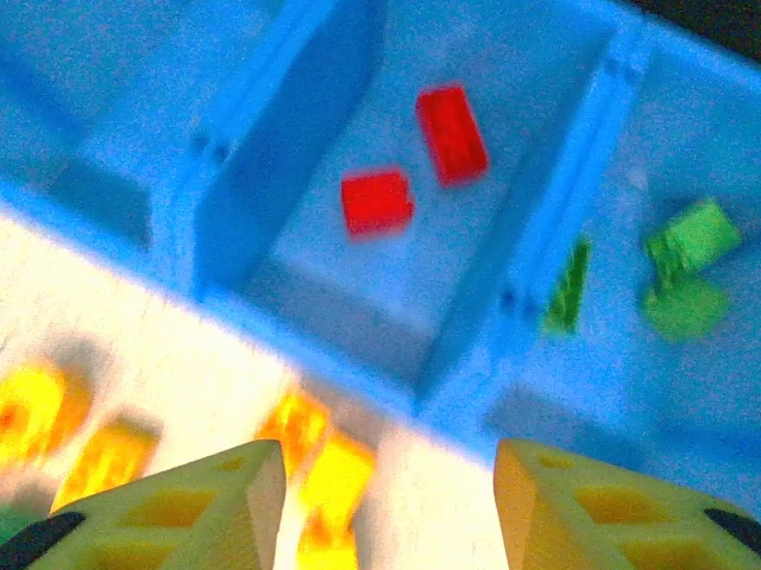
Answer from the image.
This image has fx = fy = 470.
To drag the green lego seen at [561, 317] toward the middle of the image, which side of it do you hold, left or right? left
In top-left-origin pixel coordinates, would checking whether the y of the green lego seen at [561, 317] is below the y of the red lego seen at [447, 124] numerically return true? no
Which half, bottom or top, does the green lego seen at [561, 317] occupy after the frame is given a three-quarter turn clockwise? top
